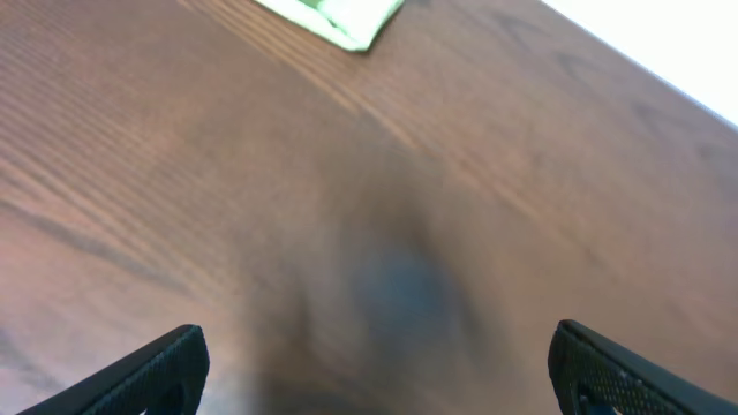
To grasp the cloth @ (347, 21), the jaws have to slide left.
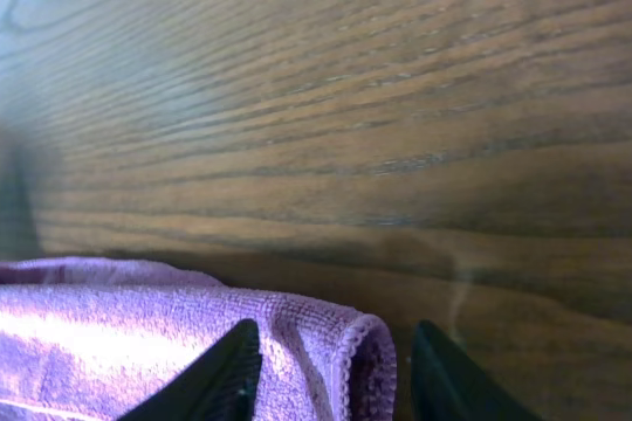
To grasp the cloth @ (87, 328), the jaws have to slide left.
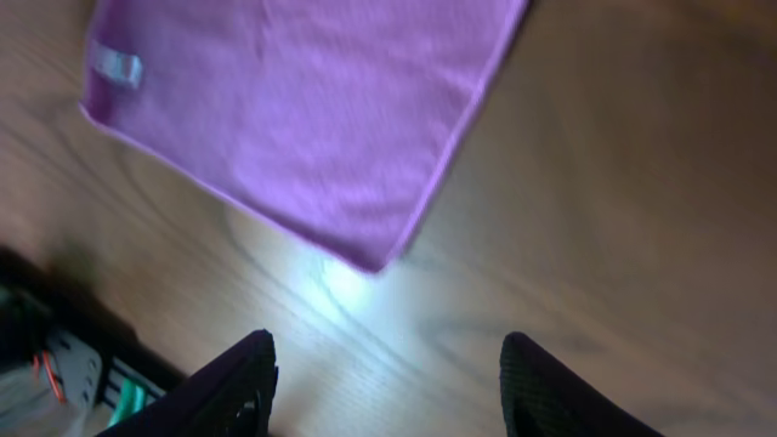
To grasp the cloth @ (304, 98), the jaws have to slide left.
